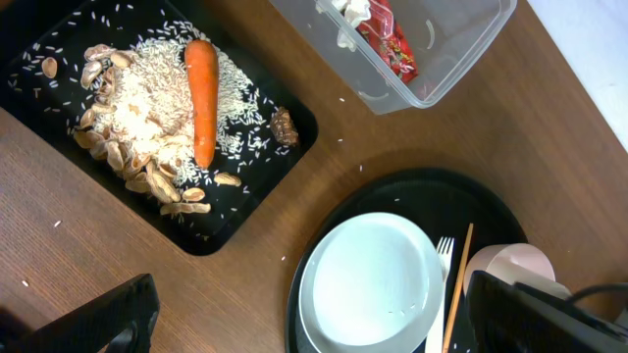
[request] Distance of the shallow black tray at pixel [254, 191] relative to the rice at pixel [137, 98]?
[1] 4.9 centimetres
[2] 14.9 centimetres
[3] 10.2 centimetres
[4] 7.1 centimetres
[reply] [2] 14.9 centimetres
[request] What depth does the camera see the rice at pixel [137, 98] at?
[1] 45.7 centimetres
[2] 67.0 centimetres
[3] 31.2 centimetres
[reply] [3] 31.2 centimetres
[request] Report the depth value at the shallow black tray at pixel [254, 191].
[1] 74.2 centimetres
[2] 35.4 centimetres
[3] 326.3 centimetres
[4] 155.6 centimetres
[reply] [2] 35.4 centimetres
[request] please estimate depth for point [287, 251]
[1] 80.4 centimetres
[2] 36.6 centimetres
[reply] [2] 36.6 centimetres
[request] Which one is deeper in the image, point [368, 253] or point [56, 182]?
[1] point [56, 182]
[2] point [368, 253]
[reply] [2] point [368, 253]
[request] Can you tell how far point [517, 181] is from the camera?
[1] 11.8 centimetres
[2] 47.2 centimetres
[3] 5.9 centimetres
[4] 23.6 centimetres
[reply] [2] 47.2 centimetres
